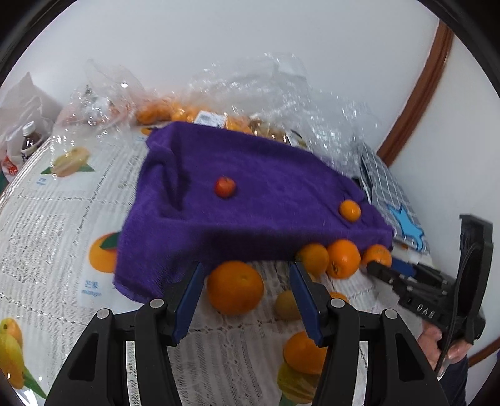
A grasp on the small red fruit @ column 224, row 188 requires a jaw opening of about twenty-three millimetres.
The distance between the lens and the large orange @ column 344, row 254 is one hundred seventy-three millimetres.
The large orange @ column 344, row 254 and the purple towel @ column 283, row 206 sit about ninety-nine millimetres from each other.
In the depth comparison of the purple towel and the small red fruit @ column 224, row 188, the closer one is the small red fruit.
